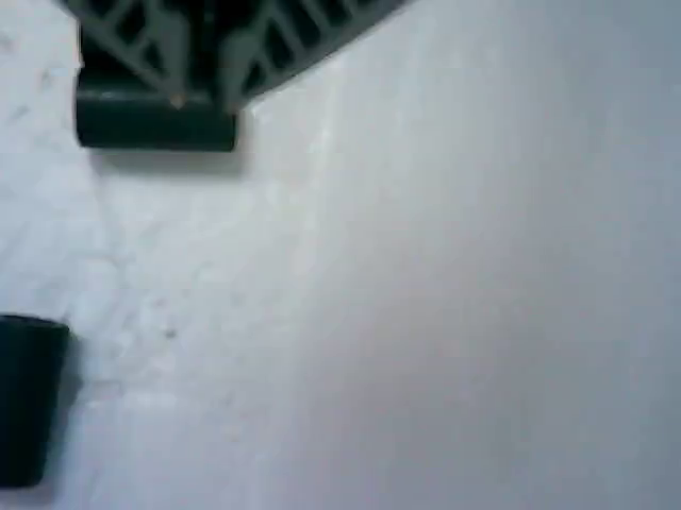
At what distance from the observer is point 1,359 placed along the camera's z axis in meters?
0.21

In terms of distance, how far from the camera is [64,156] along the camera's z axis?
9.25 inches

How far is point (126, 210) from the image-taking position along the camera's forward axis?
0.24 m

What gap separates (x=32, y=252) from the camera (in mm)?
240

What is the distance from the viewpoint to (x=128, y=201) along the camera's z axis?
0.782 feet

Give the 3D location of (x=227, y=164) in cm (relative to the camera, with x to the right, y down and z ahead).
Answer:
(-6.2, -4.5, 23.8)

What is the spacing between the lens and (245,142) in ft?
0.78

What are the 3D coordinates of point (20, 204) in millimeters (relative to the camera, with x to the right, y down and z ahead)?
(-163, -25, 237)

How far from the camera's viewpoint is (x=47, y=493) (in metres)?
0.25

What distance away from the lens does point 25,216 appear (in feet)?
0.78

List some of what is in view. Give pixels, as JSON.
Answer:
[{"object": "black sleeve", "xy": [154, 126]}]
